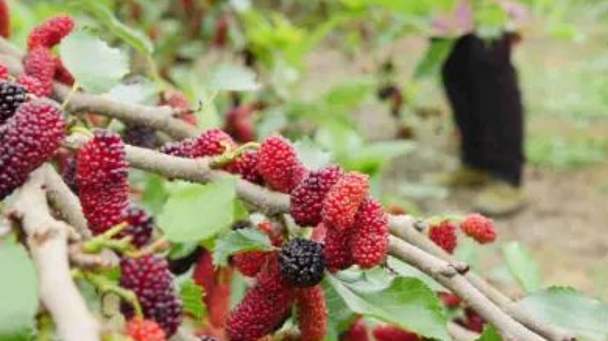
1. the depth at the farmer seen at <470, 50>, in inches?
169.1 in
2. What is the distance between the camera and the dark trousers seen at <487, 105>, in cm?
430.9 cm
